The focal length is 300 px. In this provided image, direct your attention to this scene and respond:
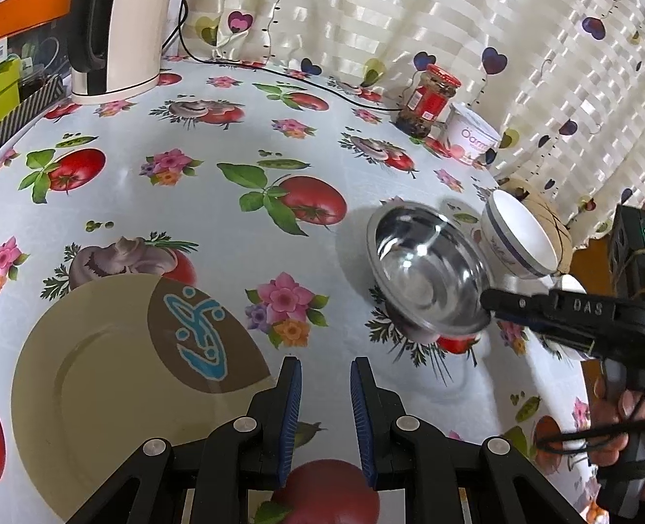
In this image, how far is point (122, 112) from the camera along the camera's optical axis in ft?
0.93

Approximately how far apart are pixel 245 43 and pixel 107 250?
48.9cm

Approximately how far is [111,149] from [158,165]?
6.8 cm

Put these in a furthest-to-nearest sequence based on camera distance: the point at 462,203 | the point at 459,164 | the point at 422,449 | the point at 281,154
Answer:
the point at 459,164 → the point at 462,203 → the point at 281,154 → the point at 422,449

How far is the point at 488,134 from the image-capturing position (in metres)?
0.44

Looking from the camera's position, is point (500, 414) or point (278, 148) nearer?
point (500, 414)

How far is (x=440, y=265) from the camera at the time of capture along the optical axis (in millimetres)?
265

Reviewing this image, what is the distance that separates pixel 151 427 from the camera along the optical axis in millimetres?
117

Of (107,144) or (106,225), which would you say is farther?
(107,144)

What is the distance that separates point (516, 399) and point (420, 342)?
5.00 inches

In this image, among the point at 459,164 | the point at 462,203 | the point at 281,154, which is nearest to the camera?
the point at 281,154

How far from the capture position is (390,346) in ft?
0.70

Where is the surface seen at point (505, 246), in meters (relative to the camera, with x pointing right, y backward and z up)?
(0.180, -0.256, 0.019)

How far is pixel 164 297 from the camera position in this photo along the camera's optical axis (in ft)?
0.48

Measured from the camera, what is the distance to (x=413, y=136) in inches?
19.25

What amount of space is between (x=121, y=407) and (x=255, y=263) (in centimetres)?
13.7

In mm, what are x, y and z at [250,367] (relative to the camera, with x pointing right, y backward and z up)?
(-36, -141, -53)

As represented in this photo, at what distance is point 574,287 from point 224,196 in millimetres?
422

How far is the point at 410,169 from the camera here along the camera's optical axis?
398 millimetres

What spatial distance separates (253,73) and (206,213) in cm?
38.2

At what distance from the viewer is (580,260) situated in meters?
0.78

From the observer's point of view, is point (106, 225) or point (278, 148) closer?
point (106, 225)

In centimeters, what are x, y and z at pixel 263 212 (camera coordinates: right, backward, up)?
(-5.0, -25.1, 4.3)
